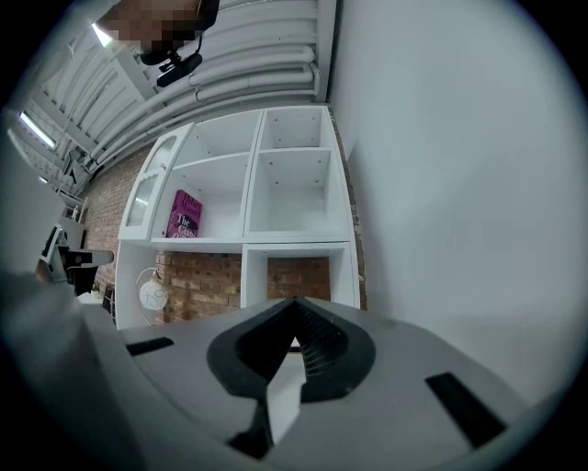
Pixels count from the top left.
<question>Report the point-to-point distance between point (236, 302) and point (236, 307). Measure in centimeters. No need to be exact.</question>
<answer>3</answer>
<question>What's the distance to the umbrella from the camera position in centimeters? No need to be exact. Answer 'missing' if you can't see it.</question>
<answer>missing</answer>
